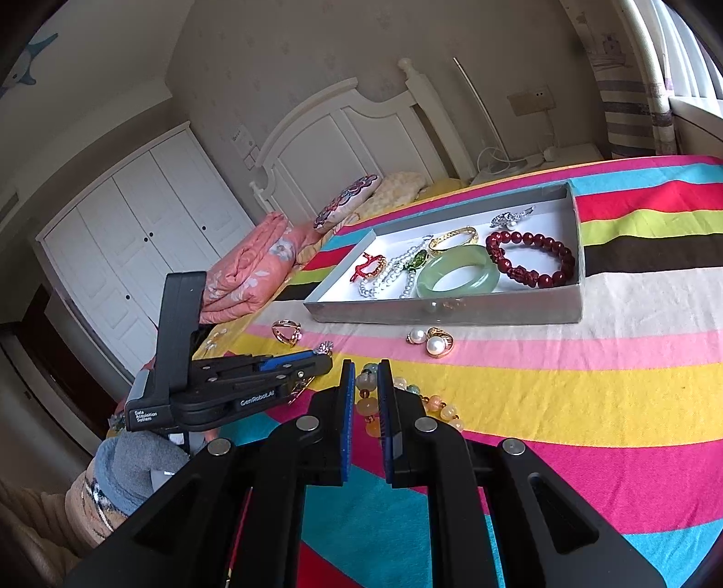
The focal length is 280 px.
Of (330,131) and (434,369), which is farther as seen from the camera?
(330,131)

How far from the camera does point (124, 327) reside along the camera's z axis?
1.63m

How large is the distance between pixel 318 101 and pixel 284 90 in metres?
0.31

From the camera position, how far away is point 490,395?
14.9 centimetres

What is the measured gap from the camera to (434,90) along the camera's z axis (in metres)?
0.90

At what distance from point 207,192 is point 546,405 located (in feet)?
8.72

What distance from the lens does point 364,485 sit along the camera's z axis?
143mm

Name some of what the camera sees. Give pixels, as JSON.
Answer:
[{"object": "pastel bead bracelet", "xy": [435, 403]}]

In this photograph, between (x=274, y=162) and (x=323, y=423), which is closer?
(x=323, y=423)

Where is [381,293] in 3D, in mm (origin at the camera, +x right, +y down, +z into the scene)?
(22, -1, 314)

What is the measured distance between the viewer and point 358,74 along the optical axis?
3.308 ft

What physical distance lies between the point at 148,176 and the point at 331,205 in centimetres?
188.0

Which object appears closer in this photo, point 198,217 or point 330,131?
point 330,131

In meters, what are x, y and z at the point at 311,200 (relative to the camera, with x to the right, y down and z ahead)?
(-0.321, -0.597, 1.726)

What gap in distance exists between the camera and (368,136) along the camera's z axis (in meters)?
1.19

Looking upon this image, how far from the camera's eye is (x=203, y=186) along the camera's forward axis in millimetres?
2089

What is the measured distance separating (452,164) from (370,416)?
1191 millimetres

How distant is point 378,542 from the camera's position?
106 mm
